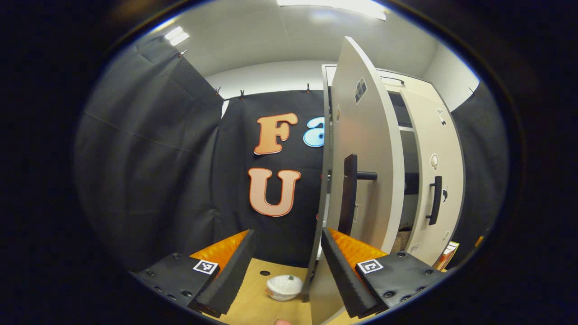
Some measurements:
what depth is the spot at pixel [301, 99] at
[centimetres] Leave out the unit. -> 96.8
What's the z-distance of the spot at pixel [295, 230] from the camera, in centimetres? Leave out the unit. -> 82.4
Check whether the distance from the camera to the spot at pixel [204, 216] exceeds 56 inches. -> Nope.
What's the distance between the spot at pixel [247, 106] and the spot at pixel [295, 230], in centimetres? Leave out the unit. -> 105.6
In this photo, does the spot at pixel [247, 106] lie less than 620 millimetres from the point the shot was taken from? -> Nope.
